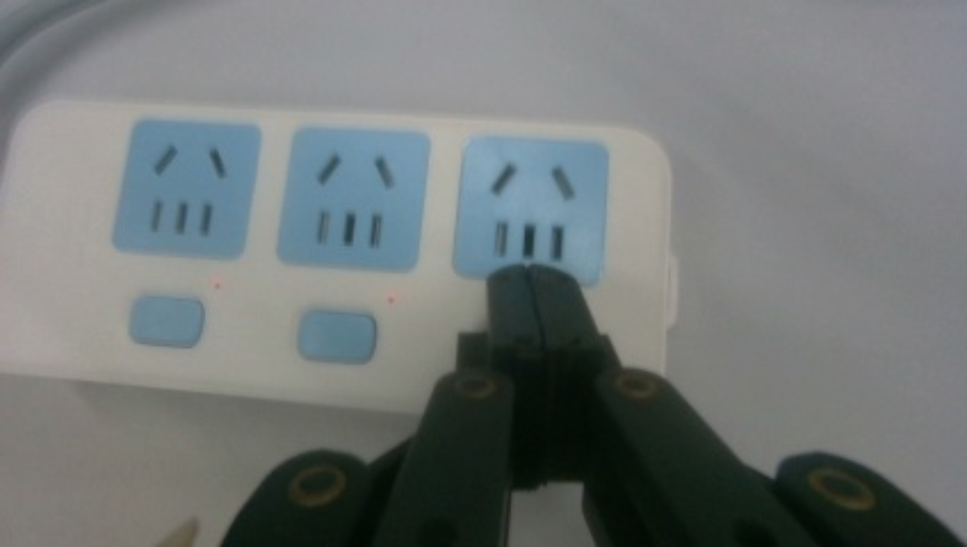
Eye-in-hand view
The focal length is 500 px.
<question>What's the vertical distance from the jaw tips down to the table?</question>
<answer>0.030 m.</answer>
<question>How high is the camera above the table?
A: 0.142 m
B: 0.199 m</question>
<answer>A</answer>
